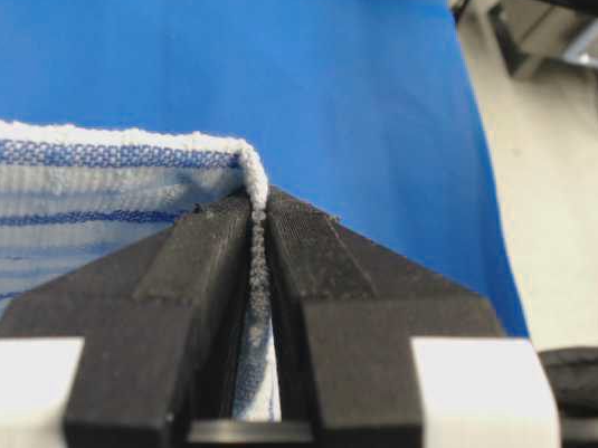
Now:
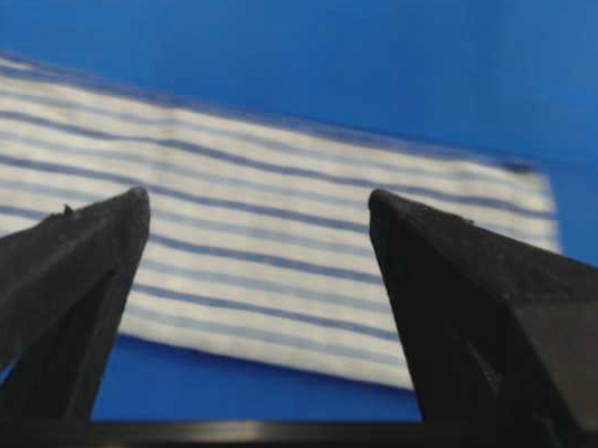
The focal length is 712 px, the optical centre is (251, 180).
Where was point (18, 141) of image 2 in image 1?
out of view
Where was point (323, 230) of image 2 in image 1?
out of view
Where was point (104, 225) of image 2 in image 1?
on the gripper
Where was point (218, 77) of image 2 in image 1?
out of view
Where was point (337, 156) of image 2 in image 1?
out of view
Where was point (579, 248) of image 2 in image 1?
out of view
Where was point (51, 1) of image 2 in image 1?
out of view
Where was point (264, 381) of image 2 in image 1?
out of view
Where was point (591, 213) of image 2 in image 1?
out of view
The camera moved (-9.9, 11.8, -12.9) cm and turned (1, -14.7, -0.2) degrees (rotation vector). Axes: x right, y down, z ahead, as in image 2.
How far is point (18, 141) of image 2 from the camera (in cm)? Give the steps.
Match in image 1: out of view, so can't triangulate
Depth: about 36.5 cm
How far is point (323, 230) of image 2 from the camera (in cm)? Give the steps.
Match in image 1: out of view, so can't triangulate
Depth: about 36.0 cm
